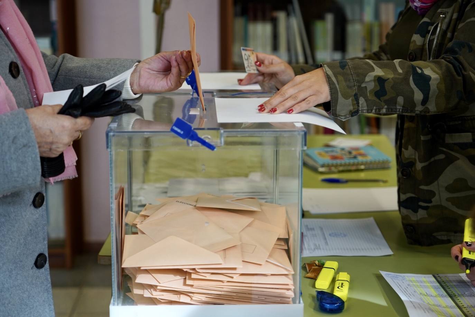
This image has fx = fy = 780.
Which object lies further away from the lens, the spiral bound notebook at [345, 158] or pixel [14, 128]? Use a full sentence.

Seen from the camera, of the spiral bound notebook at [345, 158] and pixel [14, 128] the further one is the spiral bound notebook at [345, 158].

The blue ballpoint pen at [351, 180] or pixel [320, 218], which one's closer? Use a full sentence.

Between the blue ballpoint pen at [351, 180] and pixel [320, 218], the nearer to the camera turns out to be pixel [320, 218].

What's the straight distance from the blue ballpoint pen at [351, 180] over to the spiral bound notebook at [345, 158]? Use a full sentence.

The vector from the blue ballpoint pen at [351, 180] to the spiral bound notebook at [345, 158] has a length of 11 cm.

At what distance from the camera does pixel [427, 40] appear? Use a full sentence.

The estimated depth of pixel [427, 40] from the camera is 121 cm.

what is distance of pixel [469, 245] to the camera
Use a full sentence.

Along the camera's viewing axis, pixel [469, 245] is 100 cm out.

